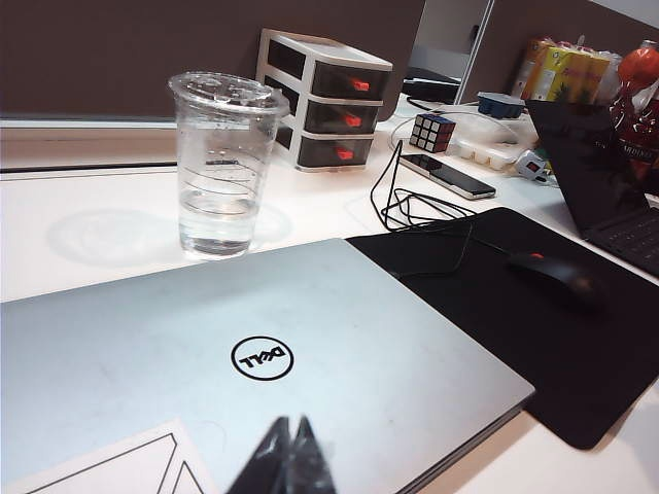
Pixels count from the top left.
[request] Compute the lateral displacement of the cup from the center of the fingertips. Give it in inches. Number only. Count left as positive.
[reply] +3
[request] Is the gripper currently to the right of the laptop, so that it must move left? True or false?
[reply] True.
